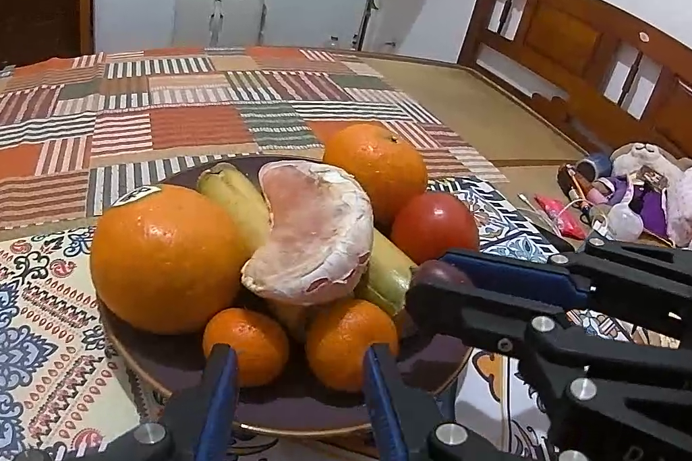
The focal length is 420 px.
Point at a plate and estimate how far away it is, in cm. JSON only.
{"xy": [304, 413], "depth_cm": 15.0}
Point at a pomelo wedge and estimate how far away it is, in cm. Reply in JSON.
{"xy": [314, 241], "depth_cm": 15.3}
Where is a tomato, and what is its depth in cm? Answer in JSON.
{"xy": [436, 228], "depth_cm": 19.4}
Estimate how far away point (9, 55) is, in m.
1.86
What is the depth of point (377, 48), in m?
2.07
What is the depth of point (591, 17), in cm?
96.2
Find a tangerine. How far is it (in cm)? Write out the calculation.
Pixel: (348, 342)
Edge pixels: (317, 379), (378, 307)
Apparent size = sqrt((378 - 317)^2 + (379 - 307)^2) = 94 px
Real size: about 3.6 cm
Depth = focal length * real size / apparent size = 420 * 3.6 / 94 = 16.1 cm
